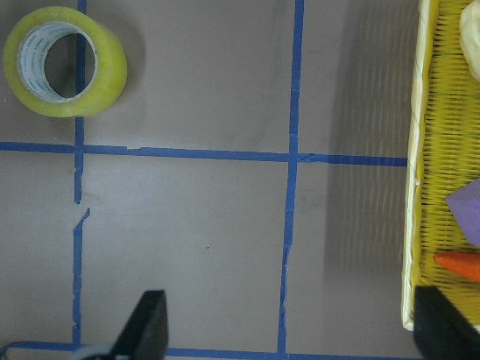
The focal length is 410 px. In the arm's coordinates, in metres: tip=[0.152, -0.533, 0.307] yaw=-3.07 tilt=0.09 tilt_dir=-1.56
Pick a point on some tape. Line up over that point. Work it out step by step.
Tape: pixel (44, 26)
Going straight down, the gripper lands at: (269, 199)
Gap right in the picture ~ -0.222 m
Gap up in the picture ~ 0.185 m
Picture right, in the arm's axes = (cos(yaw), sin(yaw)) = (cos(-3.07), sin(-3.07)) = (-0.997, -0.072)
Picture up, in the arm's axes = (-sin(yaw), cos(yaw)) = (0.072, -0.997)
Move = gap right * picture right + gap up * picture up = -0.222 * (-0.997, -0.072) + 0.185 * (0.072, -0.997) = (0.235, -0.168) m
Goal = tip + move = (0.152, -0.533) + (0.235, -0.168) = (0.387, -0.701) m
Distance to move = sqrt(0.235**2 + (-0.168)**2) = 0.289 m
Lined up before the move (within 0.02 m)? 0.289 >= 0.02, so no
